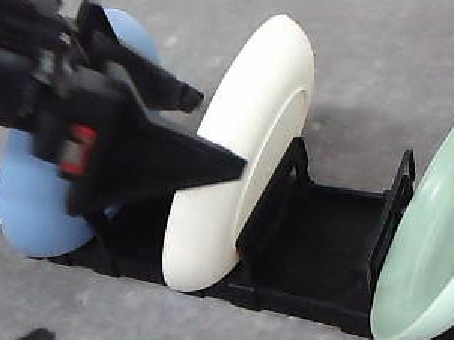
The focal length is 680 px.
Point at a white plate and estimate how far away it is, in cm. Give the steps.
Location: (260, 101)
Edges: (171, 286), (300, 28)
Size in pixels = √((300 − 171)² + (286 − 28)²) = 288 px
True size ≈ 18.3 cm
Depth = focal length × true size / size in pixels = 680 × 18.3 / 288 = 43.2 cm
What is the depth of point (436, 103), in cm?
60.5
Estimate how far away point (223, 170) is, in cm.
37.2
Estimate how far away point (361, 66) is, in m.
0.663
